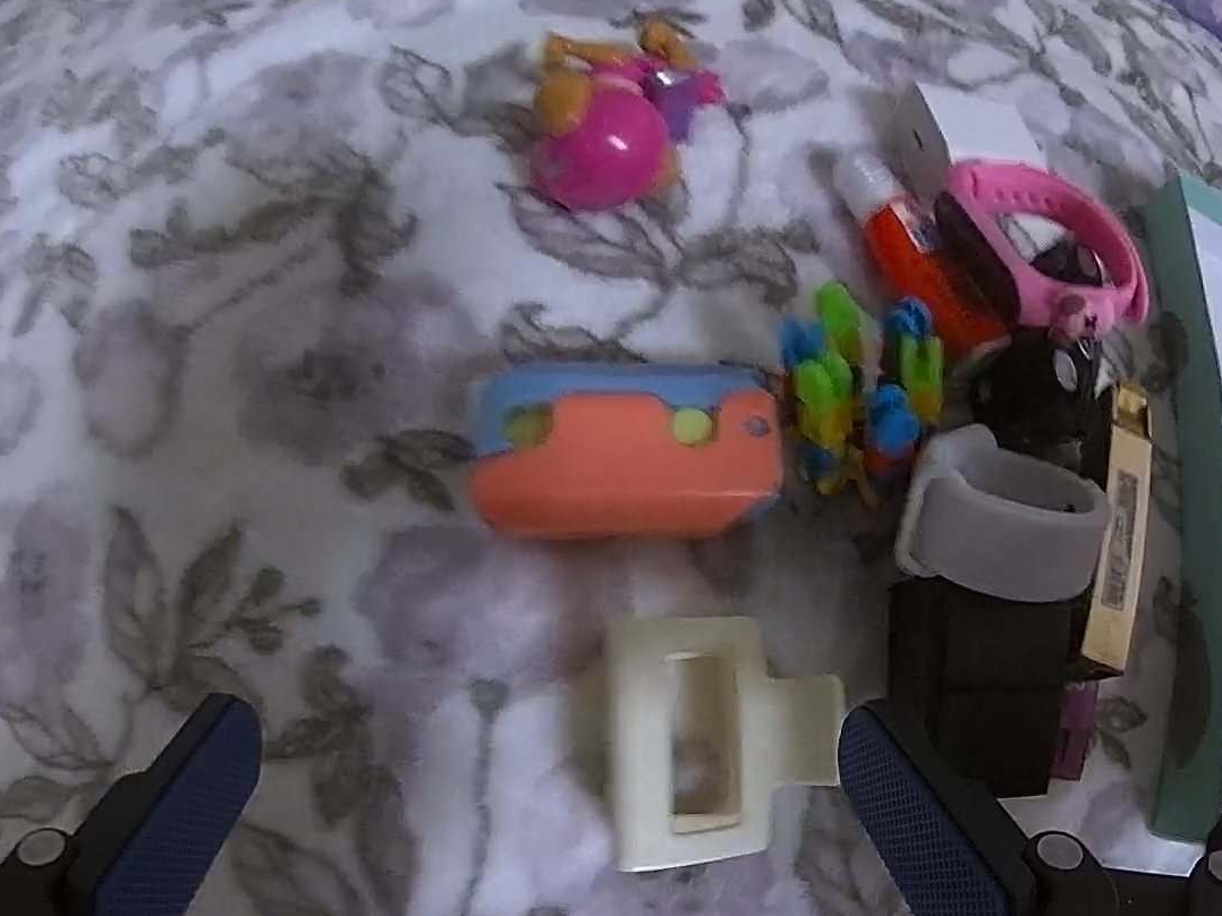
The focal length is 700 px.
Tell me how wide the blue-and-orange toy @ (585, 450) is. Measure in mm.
40

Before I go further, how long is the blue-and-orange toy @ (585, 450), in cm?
6.8

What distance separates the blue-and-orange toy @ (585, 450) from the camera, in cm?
15.2

